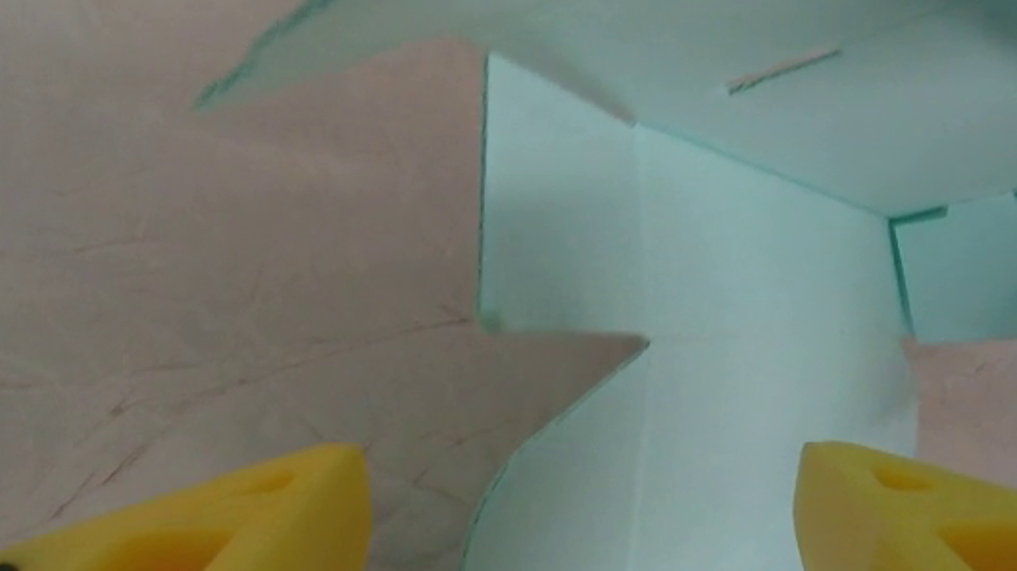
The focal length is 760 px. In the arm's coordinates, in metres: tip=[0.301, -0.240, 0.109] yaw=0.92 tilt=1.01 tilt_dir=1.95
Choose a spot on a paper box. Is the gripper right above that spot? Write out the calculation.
Paper box: pixel (743, 312)
Where the gripper would land: (311, 483)
Gap right in the picture ≈ 0.062 m
Gap up in the picture ≈ 0.032 m
Picture right, in the arm's axes = (cos(yaw), sin(yaw)) = (cos(0.92), sin(0.92)) = (0.606, 0.796)
Picture up, in the arm's axes = (-sin(yaw), cos(yaw)) = (-0.796, 0.606)
Move = gap right × picture right + gap up × picture up = 0.062 × (0.606, 0.796) + 0.032 × (-0.796, 0.606) = (0.012, 0.069) m
Goal = tip + move = (0.301, -0.240) + (0.012, 0.069) = (0.313, -0.171) m
Distance to move = √(0.012² + 0.069²) = 0.070 m
Lined up (within 0.02 m)? 0.070 ≥ 0.02, so no
